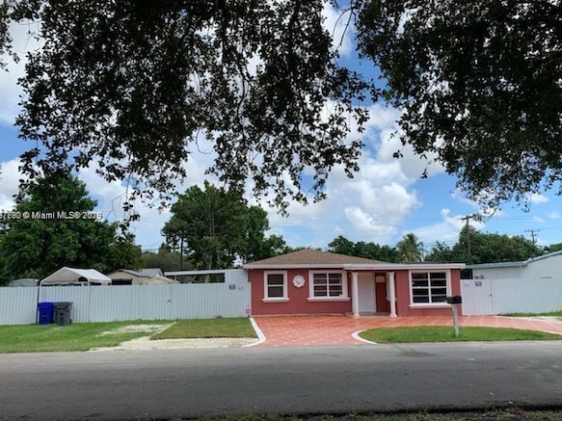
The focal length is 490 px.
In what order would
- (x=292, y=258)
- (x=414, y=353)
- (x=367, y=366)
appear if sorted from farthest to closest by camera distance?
(x=292, y=258) > (x=414, y=353) > (x=367, y=366)

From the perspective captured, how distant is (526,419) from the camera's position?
5741 millimetres

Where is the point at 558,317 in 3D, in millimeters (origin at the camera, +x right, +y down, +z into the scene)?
(11912, 4593, 20940)

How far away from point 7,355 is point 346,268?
46.7 ft

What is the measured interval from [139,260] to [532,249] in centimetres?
4394

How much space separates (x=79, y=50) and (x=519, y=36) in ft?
16.6

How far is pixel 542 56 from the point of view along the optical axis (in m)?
5.80

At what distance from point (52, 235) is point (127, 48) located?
3265 cm

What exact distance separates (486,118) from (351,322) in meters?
15.0

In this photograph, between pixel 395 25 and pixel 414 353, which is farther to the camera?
pixel 414 353

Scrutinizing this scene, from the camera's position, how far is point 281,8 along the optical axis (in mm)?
6569

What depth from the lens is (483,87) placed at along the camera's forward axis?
5.87 m

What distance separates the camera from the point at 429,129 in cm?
628

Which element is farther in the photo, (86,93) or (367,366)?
(367,366)

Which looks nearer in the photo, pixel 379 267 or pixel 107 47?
pixel 107 47

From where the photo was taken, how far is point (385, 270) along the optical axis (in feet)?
73.2

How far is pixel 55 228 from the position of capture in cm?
3532

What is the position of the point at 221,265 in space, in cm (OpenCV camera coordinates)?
(-591, 545, 4869)

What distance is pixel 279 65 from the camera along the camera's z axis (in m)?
6.58

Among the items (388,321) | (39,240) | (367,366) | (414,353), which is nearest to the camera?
(367,366)

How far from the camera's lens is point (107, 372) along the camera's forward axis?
9.38m

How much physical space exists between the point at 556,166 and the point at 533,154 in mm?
497

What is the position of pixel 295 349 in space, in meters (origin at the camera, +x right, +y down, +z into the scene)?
(0.38, 3.61, 12.75)
